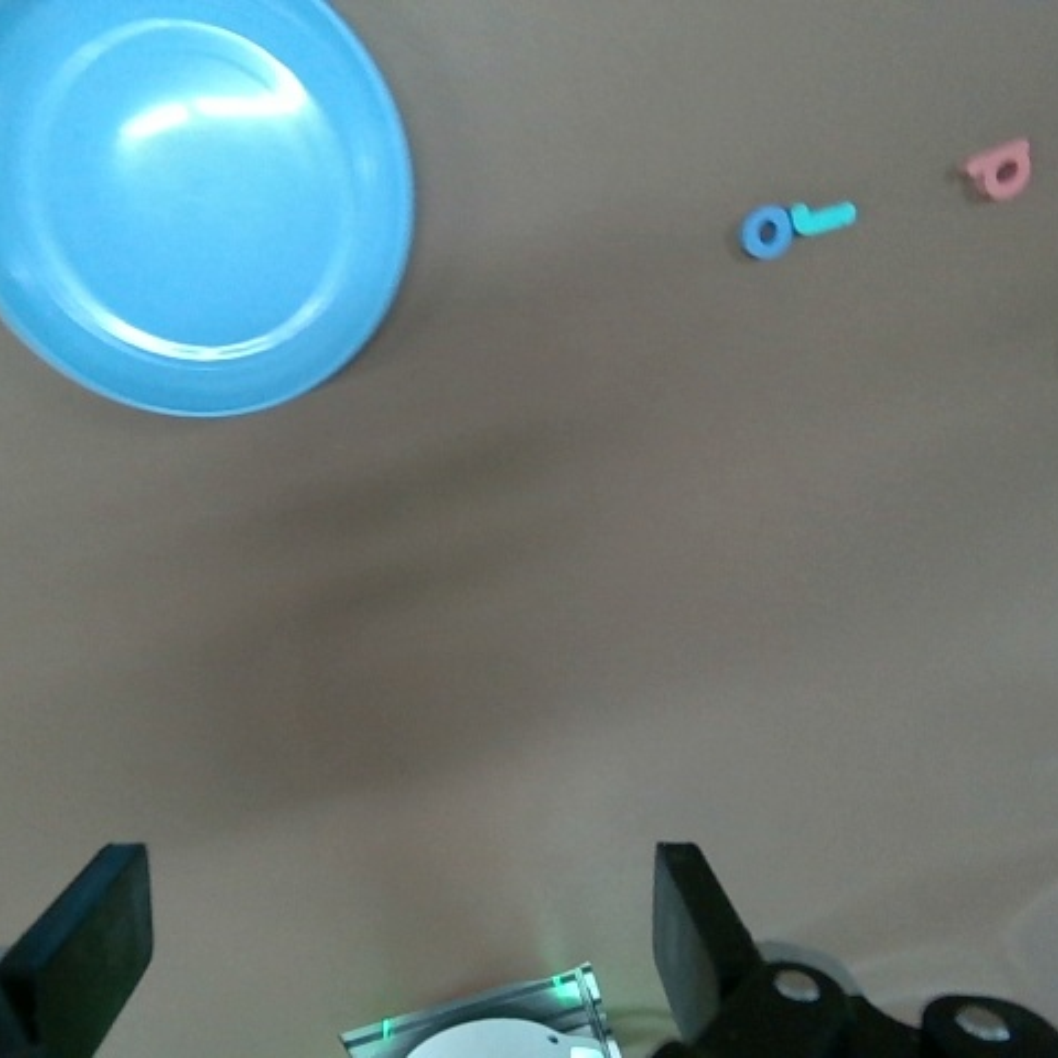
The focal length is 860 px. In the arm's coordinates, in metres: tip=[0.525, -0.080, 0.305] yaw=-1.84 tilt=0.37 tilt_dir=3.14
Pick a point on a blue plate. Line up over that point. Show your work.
Blue plate: at (175, 177)
Where the gripper would land: (376, 406)
Offset right in the picture ≈ -0.084 m
Offset up in the picture ≈ 0.112 m
Picture right, in the arm's axes = (cos(yaw), sin(yaw)) = (cos(-1.84), sin(-1.84)) = (-0.266, -0.964)
Picture up, in the arm's axes = (-sin(yaw), cos(yaw)) = (0.964, -0.266)
Move = offset right × picture right + offset up × picture up = -0.084 × (-0.266, -0.964) + 0.112 × (0.964, -0.266) = (0.130, 0.051) m
Target = tip + move = (0.525, -0.080) + (0.130, 0.051) = (0.655, -0.029) m
Distance to move = √(0.130² + 0.051²) = 0.140 m
Lined up to begin with (within 0.02 m)? 0.140 ≥ 0.02, so no
